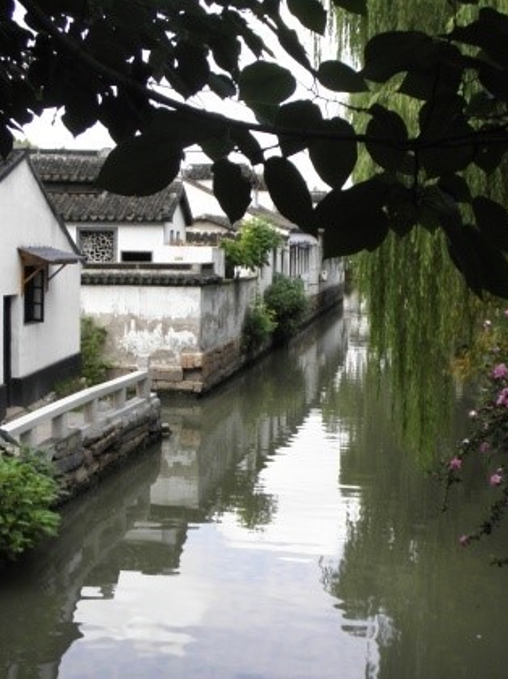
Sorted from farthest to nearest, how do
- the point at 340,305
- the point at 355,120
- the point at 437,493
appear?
the point at 340,305, the point at 437,493, the point at 355,120

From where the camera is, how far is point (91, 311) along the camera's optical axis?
20.8 metres

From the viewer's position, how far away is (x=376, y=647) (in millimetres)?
7862

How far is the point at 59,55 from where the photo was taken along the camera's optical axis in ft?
5.89

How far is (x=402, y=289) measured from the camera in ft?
27.8

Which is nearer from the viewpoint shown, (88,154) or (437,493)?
(437,493)

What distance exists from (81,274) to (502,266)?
1926 centimetres

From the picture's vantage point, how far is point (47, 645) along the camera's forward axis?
313 inches

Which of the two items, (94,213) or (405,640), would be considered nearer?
(405,640)

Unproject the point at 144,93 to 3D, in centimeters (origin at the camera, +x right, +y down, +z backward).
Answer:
(-13, -28, -137)

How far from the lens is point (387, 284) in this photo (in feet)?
27.9

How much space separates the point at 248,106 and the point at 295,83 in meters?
0.06

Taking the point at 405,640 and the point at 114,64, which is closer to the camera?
the point at 114,64

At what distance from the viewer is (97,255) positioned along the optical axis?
24683mm

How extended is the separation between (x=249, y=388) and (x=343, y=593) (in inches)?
498

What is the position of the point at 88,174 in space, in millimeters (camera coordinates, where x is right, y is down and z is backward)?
(-3688, -3670, -26390)

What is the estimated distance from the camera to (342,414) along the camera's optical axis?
18398 mm

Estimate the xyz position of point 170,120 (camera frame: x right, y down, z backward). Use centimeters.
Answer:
(-8, -21, -114)

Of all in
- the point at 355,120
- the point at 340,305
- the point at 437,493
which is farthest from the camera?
the point at 340,305

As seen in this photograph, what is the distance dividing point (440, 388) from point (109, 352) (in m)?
12.7

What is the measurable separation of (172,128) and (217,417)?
17189 mm

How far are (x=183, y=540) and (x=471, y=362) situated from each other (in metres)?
3.43

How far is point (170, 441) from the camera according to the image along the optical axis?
16034 mm
